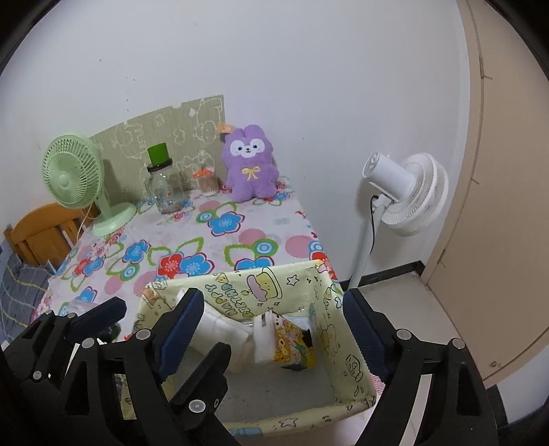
Prompt: Work out how far pixel (165, 241) is from the camera's viewpoint. No need to be exact. Tell me briefly.
Response: About 43 cm.

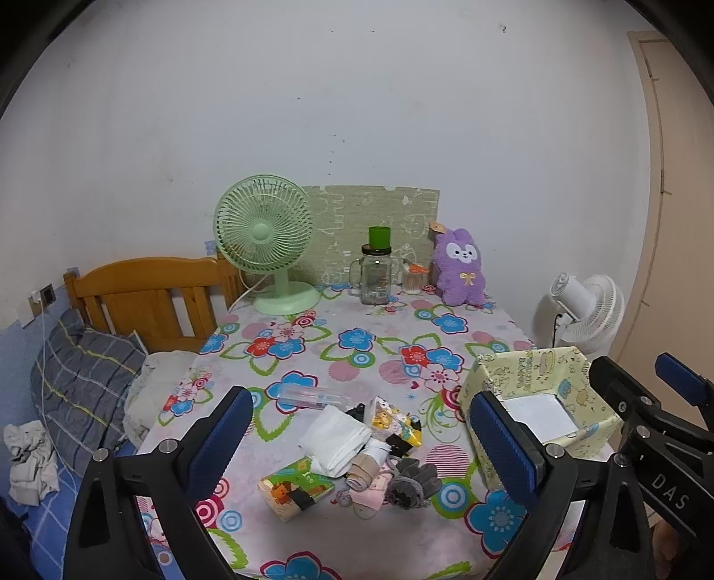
Prompt: Work out how far pixel (363, 463) is from the camera's viewpoint. No need to be exact. Tell me briefly.
Response: About 25 cm.

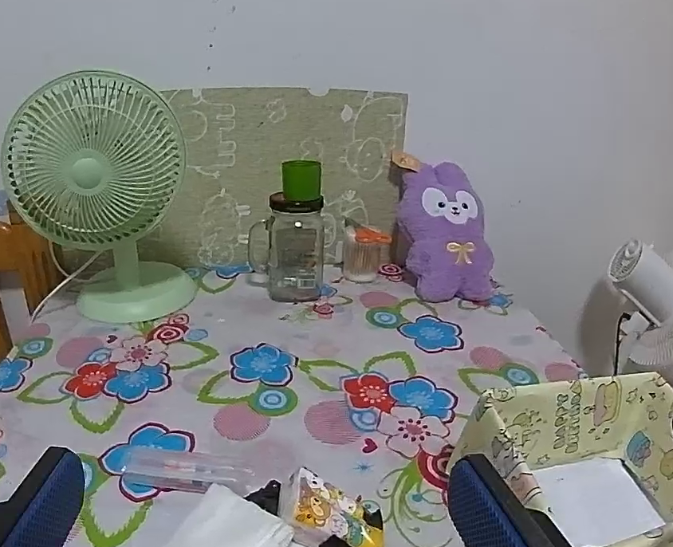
Prompt: Work out how far pixel (525, 363) is from the camera's viewpoint. No need to be exact. Tell me briefly.
Response: About 56 cm.

